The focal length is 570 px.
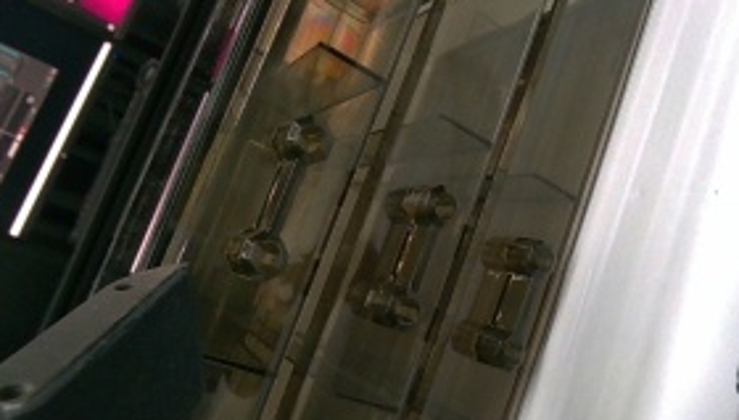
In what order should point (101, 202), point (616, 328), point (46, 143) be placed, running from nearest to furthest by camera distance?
1. point (616, 328)
2. point (101, 202)
3. point (46, 143)

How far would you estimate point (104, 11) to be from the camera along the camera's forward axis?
1.45 m

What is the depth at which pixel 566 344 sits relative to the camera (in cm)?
15.3

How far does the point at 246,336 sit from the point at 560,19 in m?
0.12

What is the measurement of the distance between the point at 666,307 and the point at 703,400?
0.93 inches

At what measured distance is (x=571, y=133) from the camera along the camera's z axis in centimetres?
16.2

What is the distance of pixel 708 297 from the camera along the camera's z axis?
0.12 m

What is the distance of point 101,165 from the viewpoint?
1.40 m

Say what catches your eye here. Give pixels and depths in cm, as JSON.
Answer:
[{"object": "metal handle", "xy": [405, 257], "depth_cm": 13.6}]

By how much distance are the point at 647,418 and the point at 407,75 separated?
0.10m

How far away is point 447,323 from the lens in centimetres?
14.5

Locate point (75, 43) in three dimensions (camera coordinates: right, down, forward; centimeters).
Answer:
(-66.8, -37.7, 139.6)

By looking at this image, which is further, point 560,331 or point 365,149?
point 560,331

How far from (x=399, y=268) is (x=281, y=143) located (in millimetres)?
40

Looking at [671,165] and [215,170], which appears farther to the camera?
[671,165]

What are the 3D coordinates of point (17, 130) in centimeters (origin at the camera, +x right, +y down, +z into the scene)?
(-75.3, -16.7, 130.9)

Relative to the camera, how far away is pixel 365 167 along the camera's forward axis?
13.5cm

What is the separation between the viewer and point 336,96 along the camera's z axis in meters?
0.13
